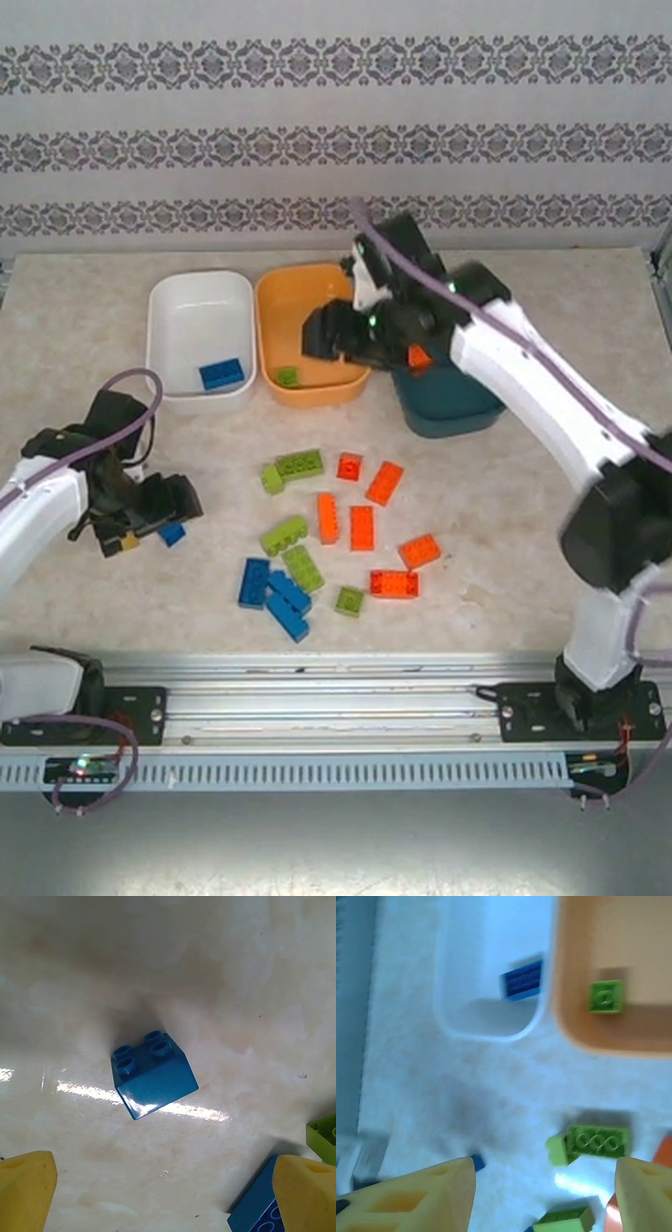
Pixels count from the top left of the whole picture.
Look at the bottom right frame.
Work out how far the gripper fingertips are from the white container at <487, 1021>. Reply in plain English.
320 mm in a straight line.
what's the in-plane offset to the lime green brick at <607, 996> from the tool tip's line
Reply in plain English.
Move the gripper 65 mm to the right and 16 mm up.
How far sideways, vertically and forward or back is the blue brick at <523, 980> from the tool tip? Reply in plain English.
Approximately 23 mm to the left, 23 mm up and 273 mm forward.
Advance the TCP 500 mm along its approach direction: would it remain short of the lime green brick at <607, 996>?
No.
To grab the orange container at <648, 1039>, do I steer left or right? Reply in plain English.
Right, that's it.
